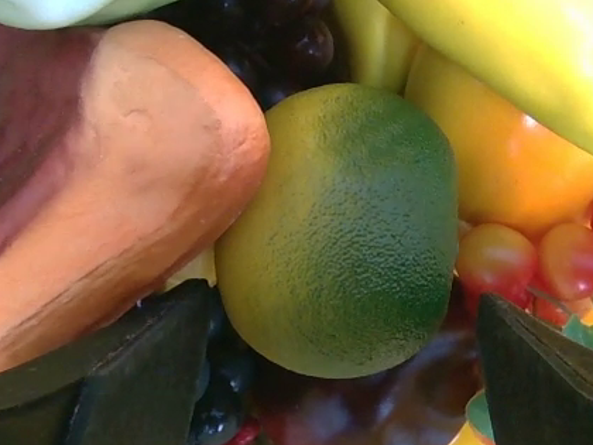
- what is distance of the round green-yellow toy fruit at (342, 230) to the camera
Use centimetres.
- 12.2 cm
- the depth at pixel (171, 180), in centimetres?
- 10.3 cm
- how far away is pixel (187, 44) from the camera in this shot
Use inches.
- 4.1 in
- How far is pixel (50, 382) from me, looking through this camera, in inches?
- 3.2 in
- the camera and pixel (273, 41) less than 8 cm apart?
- Nope
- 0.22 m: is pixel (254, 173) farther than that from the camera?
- Nope
